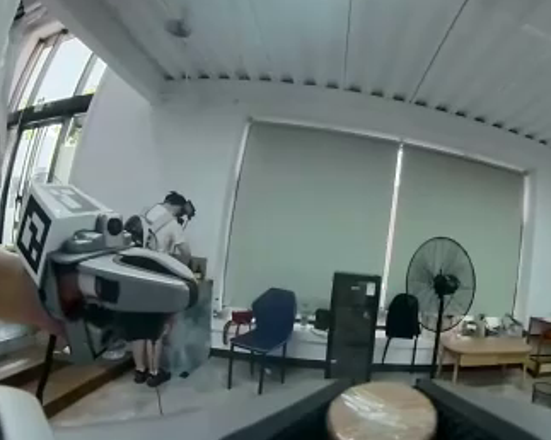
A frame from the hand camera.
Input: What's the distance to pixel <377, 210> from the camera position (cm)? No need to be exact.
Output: Roughly 272 centimeters.
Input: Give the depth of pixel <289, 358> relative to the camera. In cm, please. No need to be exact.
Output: Depth: 252 centimeters.
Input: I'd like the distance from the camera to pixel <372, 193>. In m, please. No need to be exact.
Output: 2.75 meters, roughly.
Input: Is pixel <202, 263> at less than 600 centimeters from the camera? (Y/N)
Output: Y
